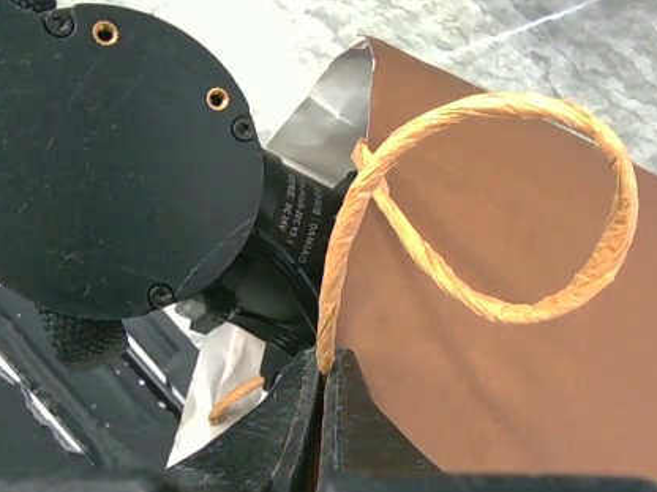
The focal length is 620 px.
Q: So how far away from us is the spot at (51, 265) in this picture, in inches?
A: around 4.4 in
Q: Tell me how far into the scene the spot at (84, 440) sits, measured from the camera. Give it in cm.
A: around 41.2 cm
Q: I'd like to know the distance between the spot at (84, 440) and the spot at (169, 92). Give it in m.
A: around 0.363 m
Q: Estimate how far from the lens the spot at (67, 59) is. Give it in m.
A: around 0.109 m
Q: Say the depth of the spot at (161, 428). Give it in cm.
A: around 41.1 cm
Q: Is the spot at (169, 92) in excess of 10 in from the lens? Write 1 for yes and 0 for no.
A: 0
